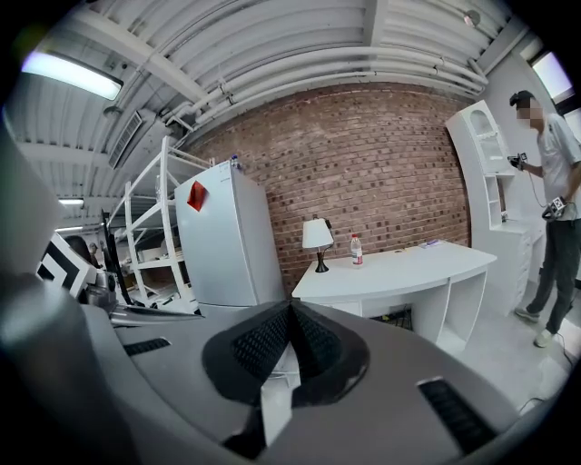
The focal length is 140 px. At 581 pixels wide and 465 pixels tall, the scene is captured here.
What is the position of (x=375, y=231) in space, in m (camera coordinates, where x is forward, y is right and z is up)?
(1.086, 0.730, 0.015)

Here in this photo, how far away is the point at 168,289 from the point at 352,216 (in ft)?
7.332

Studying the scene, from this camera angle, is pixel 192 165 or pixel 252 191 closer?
pixel 252 191

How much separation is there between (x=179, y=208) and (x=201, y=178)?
11.16 inches

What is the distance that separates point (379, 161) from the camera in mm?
1023

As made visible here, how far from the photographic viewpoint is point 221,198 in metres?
0.695

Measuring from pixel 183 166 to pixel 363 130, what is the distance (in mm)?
1718

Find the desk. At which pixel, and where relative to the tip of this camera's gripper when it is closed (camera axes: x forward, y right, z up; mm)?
[399, 268], offset (565, 645, -156)

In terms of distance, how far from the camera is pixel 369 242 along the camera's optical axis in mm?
1103

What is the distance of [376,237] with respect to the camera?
3.566 ft

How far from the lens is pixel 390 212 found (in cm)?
104.2

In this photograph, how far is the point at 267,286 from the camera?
0.908 meters

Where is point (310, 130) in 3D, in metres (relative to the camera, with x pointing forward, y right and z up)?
(1.124, 0.187, 0.974)

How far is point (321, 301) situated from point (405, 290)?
40.0 cm

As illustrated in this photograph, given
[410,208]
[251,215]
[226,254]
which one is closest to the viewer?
[226,254]

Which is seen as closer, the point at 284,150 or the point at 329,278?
the point at 329,278

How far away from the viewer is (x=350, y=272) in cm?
79.4

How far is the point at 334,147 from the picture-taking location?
109.8 cm
